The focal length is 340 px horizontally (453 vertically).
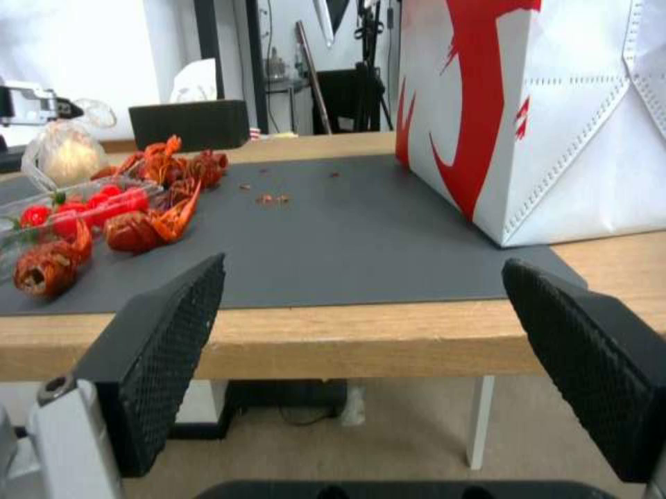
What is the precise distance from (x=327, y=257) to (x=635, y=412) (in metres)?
0.234

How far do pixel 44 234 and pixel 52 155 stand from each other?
0.966 ft

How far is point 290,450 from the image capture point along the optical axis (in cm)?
110.7

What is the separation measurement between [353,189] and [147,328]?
377 millimetres

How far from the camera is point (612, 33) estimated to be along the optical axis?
0.240 meters

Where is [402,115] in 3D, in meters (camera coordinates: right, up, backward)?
(0.095, 0.139, -0.470)

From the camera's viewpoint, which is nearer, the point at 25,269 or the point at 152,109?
the point at 25,269

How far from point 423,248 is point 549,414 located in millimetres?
1192

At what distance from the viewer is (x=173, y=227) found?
334 millimetres

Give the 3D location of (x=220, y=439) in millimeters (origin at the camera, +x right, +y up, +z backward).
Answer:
(-393, -497, -1154)

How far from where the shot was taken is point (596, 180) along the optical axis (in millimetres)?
269

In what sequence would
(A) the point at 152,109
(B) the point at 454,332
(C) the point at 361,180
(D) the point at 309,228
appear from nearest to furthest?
(B) the point at 454,332, (D) the point at 309,228, (C) the point at 361,180, (A) the point at 152,109

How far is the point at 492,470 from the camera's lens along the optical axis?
1017 millimetres

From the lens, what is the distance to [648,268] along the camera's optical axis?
24.2cm

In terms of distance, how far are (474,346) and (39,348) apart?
0.280 meters

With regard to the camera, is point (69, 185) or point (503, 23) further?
point (69, 185)

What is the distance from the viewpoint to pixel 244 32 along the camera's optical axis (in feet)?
4.204

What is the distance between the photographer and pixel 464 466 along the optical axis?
103.9 centimetres

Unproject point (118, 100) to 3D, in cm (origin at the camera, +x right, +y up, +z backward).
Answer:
(-51.4, 26.4, -79.8)

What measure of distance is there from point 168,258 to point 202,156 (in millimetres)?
232

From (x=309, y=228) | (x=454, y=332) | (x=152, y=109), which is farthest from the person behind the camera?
(x=152, y=109)

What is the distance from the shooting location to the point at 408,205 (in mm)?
379

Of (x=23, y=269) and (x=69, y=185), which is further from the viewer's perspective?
(x=69, y=185)
